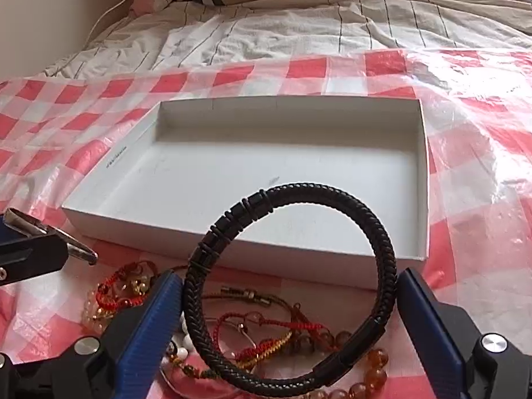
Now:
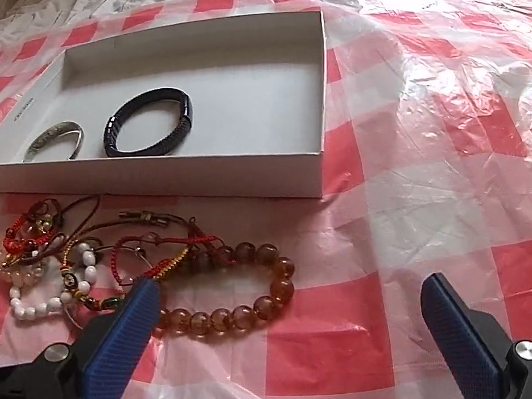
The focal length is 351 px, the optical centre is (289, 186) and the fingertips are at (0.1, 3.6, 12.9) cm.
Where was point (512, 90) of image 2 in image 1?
out of view
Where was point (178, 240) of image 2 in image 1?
[282, 323]
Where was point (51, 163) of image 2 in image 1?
[150, 226]
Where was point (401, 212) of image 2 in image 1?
[488, 316]
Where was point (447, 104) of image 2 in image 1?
out of view
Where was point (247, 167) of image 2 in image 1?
[353, 263]
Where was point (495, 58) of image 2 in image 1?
out of view
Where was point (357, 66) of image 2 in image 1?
[451, 161]
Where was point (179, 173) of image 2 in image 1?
[285, 260]
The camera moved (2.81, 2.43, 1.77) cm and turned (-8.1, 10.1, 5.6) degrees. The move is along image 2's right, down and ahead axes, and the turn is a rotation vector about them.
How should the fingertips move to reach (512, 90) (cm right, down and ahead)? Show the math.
Match in image 1: out of view, so can't triangulate
Estimated depth ≈ 21.5 cm
Right of the camera ≈ 16.5 cm
Down from the camera ≈ -7.2 cm
From the fingertips = (right, down, depth) - fingertips = (16.5, -7.2, 21.5) - (0.1, 3.6, 12.9) = (16.4, -10.8, 8.6) cm
If I closed now, would that point be between the fingertips? no
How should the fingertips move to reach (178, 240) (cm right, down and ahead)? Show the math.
Match in image 1: (282, 323)
Lens distortion: too large to triangulate
Estimated depth ≈ 18.0 cm
Right of the camera ≈ -6.0 cm
Down from the camera ≈ 2.9 cm
From the fingertips = (right, down, depth) - fingertips = (-6.0, 2.9, 18.0) - (0.1, 3.6, 12.9) = (-6.1, -0.7, 5.1) cm
If I closed now, would that point be between the fingertips? no
